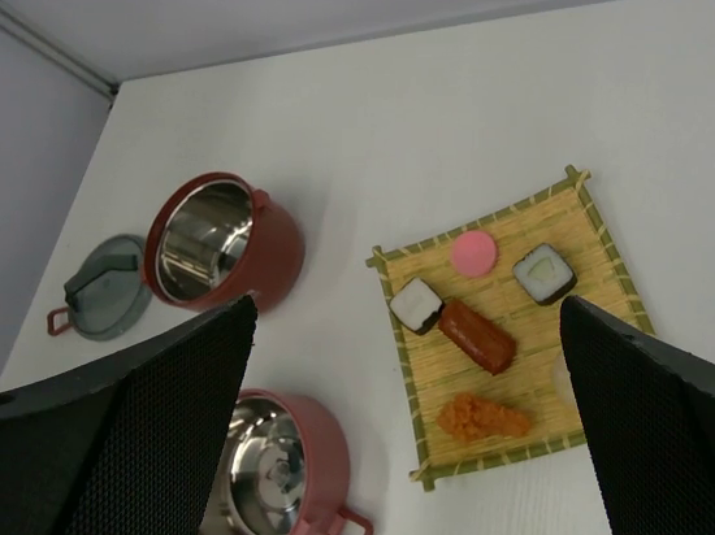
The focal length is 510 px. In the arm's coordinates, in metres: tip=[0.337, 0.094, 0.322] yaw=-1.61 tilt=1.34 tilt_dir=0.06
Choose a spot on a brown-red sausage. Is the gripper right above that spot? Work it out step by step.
Brown-red sausage: pixel (489, 347)
Where the gripper would land: (555, 415)
Error right in the picture: about -0.046 m
Error up in the picture: about 0.054 m
Picture right, in the arm's axes = (cos(yaw), sin(yaw)) = (cos(-1.61), sin(-1.61)) = (-0.039, -0.999)
Picture up, in the arm's axes = (-sin(yaw), cos(yaw)) = (0.999, -0.039)
Move = error right * picture right + error up * picture up = -0.046 * (-0.039, -0.999) + 0.054 * (0.999, -0.039) = (0.056, 0.044) m
Goal = tip + move = (0.337, 0.094) + (0.056, 0.044) = (0.393, 0.138) m
Distance to move = sqrt(0.056^2 + 0.044^2) = 0.071 m
Lined up (within 0.02 m)? 0.071 >= 0.02, so no
